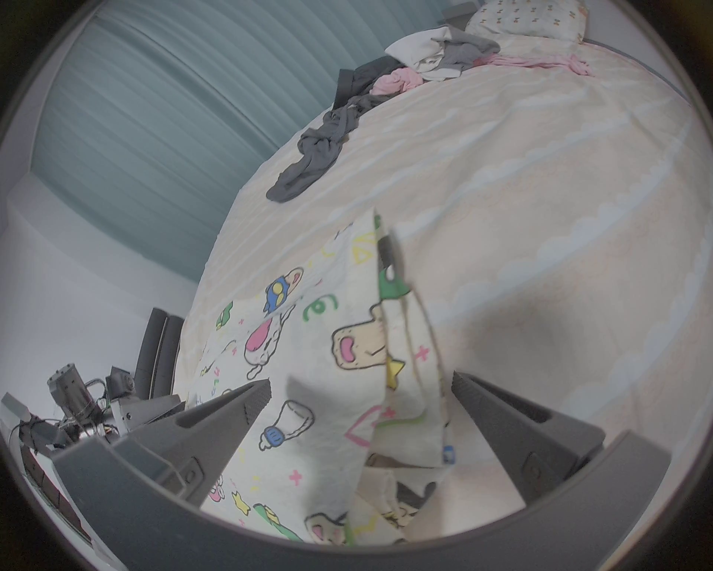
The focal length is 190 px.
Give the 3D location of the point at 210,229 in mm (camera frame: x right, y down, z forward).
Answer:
(-1308, -513, 1439)

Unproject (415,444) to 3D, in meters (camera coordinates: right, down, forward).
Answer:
(0.028, 0.073, 0.072)

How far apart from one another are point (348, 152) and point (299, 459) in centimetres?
38.4

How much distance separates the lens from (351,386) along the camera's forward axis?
86 mm

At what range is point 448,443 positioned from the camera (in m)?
0.073

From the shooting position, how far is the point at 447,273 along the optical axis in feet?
0.374

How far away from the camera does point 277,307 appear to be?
0.165 meters

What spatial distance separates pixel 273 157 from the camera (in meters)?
0.865

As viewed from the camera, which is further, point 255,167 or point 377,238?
point 255,167

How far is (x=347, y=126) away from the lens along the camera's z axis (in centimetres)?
33.7

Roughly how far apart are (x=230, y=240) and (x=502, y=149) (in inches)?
25.66

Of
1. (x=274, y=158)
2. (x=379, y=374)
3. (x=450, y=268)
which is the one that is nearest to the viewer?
(x=379, y=374)

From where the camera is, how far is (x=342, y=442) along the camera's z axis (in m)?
0.073

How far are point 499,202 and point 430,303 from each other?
88mm

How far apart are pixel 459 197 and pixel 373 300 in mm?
110

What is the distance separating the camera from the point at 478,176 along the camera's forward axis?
0.415 feet

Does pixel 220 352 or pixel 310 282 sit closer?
pixel 310 282

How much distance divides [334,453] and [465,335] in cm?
8.8

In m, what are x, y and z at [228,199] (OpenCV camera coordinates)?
(-1.028, -0.700, 1.301)

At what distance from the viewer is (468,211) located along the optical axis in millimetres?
121

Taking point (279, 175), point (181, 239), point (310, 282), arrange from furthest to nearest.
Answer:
point (181, 239) > point (279, 175) > point (310, 282)

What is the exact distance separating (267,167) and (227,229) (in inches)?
15.15

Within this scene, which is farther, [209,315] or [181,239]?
[181,239]
